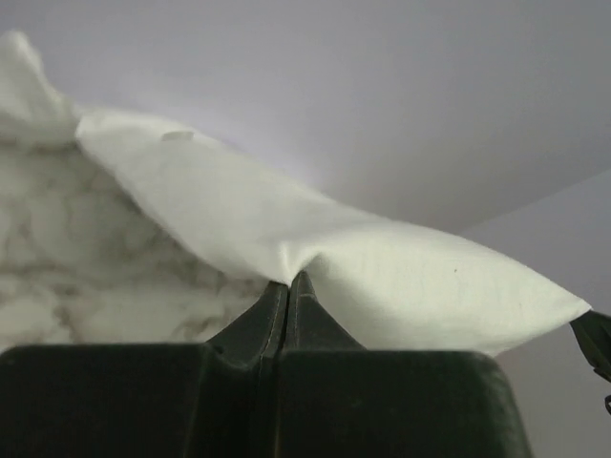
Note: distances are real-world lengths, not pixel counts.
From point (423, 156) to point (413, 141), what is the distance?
2.12 inches

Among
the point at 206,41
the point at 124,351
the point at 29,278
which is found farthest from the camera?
the point at 206,41

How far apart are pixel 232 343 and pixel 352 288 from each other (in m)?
0.093

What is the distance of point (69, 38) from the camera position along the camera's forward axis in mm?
393

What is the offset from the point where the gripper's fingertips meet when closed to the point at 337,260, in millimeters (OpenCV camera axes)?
(19, -7, 6)

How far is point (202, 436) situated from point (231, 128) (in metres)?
0.550

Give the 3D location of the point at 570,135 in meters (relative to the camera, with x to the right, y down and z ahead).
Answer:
(0.477, -0.177, 0.672)

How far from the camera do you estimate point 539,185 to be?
83.0 centimetres

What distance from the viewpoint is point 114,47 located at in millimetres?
409

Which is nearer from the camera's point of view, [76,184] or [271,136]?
[76,184]

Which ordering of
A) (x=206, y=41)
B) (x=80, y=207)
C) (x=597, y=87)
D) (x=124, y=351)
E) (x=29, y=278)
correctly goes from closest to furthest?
1. (x=124, y=351)
2. (x=29, y=278)
3. (x=206, y=41)
4. (x=80, y=207)
5. (x=597, y=87)

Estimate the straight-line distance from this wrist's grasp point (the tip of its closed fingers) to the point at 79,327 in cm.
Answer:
35.8

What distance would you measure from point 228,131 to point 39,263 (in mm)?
296

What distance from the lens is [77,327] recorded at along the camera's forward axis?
15.70 inches

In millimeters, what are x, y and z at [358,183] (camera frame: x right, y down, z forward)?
(99, -98, 735)

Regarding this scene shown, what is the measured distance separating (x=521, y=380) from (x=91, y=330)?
0.858 meters

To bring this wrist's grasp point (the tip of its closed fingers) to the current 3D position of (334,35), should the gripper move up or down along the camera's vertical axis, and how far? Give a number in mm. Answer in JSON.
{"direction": "up", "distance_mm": 249}

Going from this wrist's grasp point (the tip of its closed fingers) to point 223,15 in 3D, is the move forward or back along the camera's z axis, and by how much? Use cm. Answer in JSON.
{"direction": "forward", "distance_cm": 24.4}

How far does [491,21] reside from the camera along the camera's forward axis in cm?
43.9

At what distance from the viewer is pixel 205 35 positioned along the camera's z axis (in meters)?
0.411

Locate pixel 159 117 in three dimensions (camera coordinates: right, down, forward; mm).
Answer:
(-197, -154, 493)

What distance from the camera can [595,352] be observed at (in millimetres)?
419

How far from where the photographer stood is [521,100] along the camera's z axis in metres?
0.572

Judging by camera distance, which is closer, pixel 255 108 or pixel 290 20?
pixel 290 20

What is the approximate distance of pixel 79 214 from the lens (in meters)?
0.446

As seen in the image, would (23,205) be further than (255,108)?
No

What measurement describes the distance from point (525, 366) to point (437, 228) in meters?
0.377
